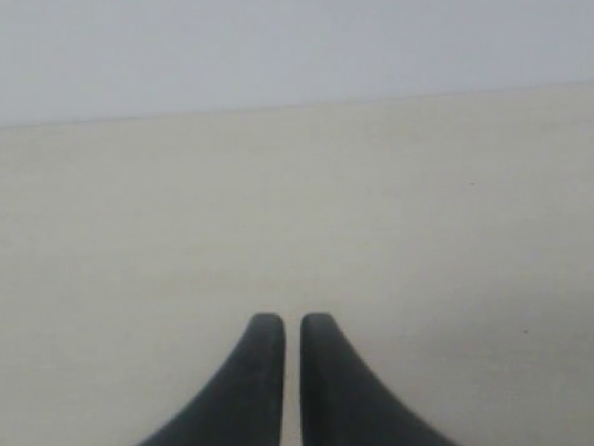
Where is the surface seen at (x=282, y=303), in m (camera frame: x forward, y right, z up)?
(0.405, -0.010, -0.053)

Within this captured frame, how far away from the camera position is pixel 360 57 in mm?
634

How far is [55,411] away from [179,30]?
400 millimetres

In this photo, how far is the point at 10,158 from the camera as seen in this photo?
24.16 inches

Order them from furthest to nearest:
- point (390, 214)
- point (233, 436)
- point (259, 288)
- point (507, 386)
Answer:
1. point (390, 214)
2. point (259, 288)
3. point (507, 386)
4. point (233, 436)

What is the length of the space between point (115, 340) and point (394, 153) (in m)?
0.30

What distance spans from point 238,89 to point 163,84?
7.9cm

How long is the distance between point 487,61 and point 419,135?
12.6 centimetres

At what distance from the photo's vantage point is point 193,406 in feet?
0.26

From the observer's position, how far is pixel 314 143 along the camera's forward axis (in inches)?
23.25

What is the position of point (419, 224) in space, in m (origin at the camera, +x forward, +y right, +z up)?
(0.467, 0.093, -0.001)

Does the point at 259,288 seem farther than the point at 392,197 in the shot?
No

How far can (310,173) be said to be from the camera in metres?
0.54

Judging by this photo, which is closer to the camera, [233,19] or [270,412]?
[270,412]

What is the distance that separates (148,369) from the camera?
368mm

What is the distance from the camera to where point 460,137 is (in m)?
0.58

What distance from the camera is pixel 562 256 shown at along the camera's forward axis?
42.5 cm

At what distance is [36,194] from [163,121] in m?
0.17

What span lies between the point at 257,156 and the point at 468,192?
0.20m

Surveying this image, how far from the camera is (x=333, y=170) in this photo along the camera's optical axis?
21.52 inches

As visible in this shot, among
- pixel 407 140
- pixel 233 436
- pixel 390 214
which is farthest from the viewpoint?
pixel 407 140

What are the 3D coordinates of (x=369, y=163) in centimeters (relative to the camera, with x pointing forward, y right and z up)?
(55.0, 6.5, 5.3)

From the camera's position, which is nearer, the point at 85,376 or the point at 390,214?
the point at 85,376
